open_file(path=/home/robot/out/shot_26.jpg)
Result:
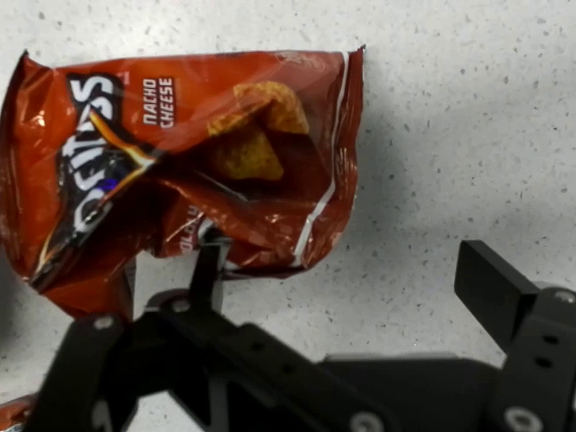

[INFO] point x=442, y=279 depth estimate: 22.8cm
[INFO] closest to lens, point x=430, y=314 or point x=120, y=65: point x=120, y=65
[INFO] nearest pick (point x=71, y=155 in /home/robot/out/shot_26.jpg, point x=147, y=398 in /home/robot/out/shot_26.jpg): point x=71, y=155 in /home/robot/out/shot_26.jpg
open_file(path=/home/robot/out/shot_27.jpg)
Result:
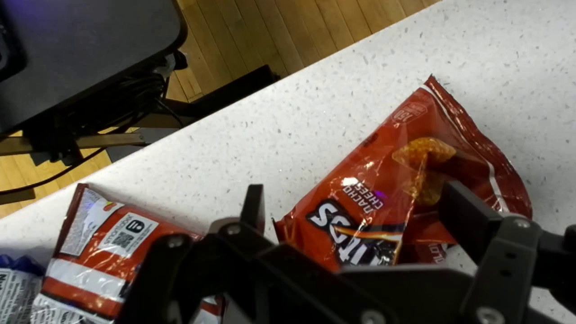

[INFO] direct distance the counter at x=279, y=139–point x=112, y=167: 13.0cm
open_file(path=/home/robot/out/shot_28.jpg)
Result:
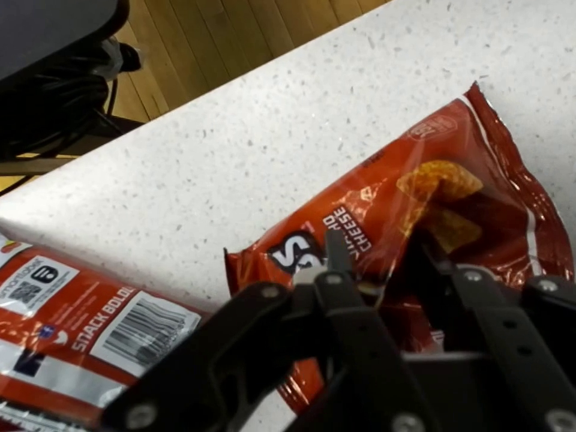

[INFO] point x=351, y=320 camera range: 10.0cm
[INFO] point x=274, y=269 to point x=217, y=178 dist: 7.2cm
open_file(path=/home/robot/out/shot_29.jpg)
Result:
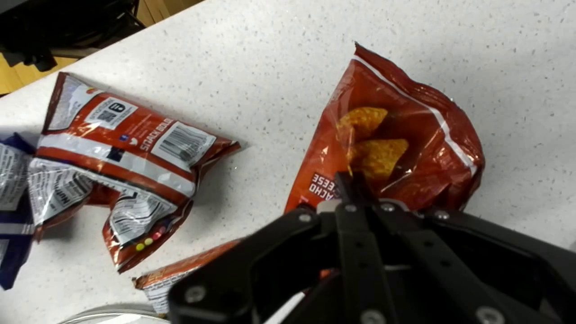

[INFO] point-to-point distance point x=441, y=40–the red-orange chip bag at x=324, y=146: 15.9cm
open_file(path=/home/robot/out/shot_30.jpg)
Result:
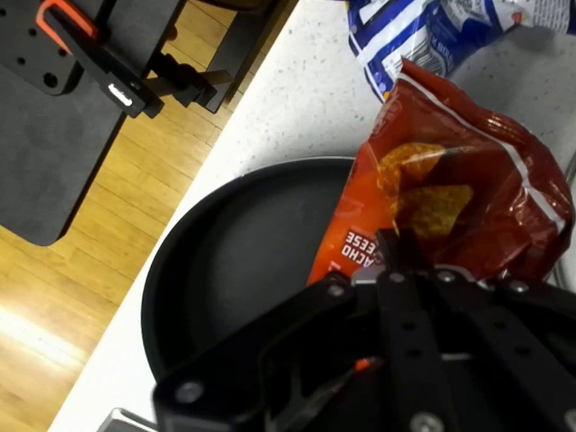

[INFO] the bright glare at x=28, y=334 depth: 164.9cm
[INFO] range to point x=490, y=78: 29.0cm
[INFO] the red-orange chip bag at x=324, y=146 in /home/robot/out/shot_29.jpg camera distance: 17.2cm
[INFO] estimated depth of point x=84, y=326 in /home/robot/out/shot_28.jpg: 20.7cm
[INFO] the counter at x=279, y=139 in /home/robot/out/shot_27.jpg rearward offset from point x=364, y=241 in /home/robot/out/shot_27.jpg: 5.8cm
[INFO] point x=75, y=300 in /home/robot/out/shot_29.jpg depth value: 32.5cm
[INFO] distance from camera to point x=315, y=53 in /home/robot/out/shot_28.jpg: 21.8cm
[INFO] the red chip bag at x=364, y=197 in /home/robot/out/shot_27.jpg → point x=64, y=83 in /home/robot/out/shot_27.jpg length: 28.6cm
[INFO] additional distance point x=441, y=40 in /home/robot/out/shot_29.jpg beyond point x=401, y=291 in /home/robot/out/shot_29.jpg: 17.1cm
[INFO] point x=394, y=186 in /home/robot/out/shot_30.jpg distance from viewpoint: 16.3cm
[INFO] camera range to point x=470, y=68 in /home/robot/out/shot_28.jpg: 21.0cm
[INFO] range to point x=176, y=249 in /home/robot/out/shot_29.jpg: 31.1cm
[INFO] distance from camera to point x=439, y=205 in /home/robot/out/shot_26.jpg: 22.0cm
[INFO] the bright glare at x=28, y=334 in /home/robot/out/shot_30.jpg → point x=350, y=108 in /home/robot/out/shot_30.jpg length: 173.0cm
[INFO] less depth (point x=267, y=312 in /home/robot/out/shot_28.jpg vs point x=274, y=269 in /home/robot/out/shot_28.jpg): point x=267, y=312 in /home/robot/out/shot_28.jpg
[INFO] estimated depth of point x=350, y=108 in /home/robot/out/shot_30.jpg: 31.0cm
